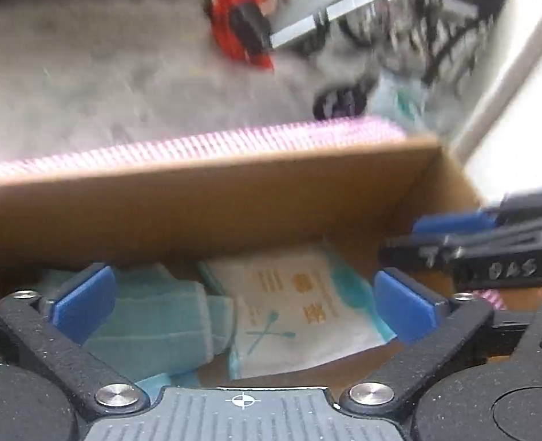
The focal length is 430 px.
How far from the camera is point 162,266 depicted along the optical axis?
29.9cm

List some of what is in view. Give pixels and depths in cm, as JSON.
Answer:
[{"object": "open cardboard box", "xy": [187, 182], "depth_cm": 25.1}, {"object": "white printed soft pack", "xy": [301, 308], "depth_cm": 32.0}, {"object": "folded teal cloth", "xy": [153, 320], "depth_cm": 27.0}]

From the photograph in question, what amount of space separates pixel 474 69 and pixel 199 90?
0.807 metres

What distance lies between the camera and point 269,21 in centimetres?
103.0

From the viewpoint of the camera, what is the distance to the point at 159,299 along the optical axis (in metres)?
0.278

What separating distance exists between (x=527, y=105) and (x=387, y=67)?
0.473 m

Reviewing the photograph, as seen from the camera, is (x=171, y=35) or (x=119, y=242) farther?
(x=171, y=35)

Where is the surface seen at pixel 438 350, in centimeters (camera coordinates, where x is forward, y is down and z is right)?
(7.7, 2.6, 3.2)

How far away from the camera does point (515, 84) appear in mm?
925

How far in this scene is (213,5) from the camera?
1311mm

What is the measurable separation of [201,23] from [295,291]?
4.497 ft

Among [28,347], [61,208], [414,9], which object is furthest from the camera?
[414,9]

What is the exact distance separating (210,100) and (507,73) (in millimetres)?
822

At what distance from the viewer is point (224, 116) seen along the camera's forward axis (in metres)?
1.175

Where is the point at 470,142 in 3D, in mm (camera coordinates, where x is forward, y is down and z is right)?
(1108, -205, 563)

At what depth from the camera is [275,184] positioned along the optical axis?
28.7 cm

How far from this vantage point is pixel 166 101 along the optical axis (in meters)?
1.145

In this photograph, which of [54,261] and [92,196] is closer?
[92,196]
